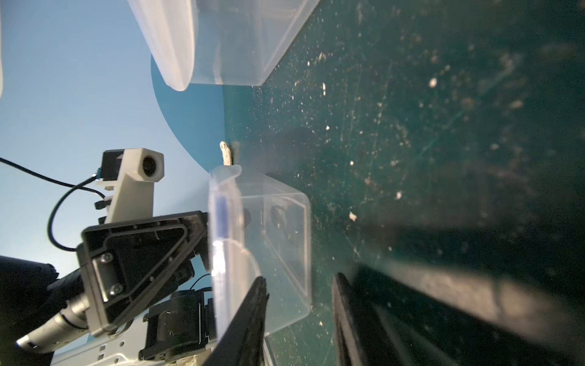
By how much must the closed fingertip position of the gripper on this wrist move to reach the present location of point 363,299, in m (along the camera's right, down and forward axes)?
(0.029, -0.002, -0.010)

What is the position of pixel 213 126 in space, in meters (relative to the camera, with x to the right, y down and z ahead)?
(-0.252, -0.139, 0.647)

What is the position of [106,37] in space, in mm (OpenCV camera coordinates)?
(-499, -338, 544)

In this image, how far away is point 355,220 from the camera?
87 millimetres

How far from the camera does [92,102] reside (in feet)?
1.779

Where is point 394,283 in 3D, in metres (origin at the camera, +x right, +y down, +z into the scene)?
(0.034, 0.035, 0.070)

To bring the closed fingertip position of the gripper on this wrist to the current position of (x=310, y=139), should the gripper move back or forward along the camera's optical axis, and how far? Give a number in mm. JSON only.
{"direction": "forward", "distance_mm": 23}

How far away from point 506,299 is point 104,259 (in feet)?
0.634

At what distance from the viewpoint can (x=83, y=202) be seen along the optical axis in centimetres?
55.8

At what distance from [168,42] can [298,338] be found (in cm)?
20.1

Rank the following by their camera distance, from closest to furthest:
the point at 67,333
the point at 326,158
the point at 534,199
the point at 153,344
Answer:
the point at 534,199, the point at 326,158, the point at 67,333, the point at 153,344

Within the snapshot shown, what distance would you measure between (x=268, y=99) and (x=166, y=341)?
35.2cm

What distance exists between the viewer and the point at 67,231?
55.1cm

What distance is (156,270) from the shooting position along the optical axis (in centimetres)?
14.6

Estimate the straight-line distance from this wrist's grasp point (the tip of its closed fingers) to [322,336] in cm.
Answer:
5.0

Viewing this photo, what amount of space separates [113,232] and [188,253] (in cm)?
5.1

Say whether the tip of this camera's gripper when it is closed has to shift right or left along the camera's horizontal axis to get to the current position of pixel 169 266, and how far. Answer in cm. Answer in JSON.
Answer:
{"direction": "left", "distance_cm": 8.9}

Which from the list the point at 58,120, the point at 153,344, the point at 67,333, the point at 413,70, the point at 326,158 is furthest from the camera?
the point at 58,120

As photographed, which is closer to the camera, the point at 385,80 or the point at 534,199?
the point at 534,199

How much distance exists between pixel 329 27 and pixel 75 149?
736 millimetres

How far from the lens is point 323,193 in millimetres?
109

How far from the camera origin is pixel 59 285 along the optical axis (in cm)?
17.9

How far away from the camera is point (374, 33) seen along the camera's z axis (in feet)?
0.240

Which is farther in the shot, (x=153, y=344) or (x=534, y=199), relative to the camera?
(x=153, y=344)

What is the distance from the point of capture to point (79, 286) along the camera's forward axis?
0.589 feet

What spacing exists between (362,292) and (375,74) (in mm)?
81

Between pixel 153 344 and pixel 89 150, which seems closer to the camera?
pixel 153 344
